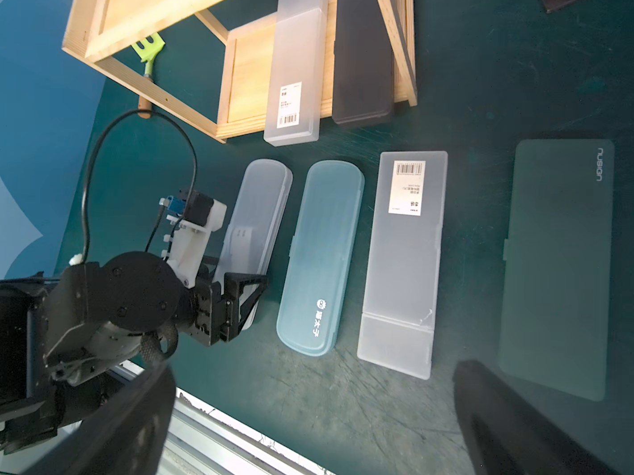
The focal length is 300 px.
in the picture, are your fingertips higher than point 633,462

yes

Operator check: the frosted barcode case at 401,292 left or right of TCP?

right

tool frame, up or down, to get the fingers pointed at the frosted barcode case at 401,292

down

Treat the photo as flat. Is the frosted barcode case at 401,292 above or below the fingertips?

above

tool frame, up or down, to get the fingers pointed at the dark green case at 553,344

down

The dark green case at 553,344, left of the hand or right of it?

right

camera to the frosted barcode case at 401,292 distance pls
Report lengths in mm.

approx. 307 millimetres

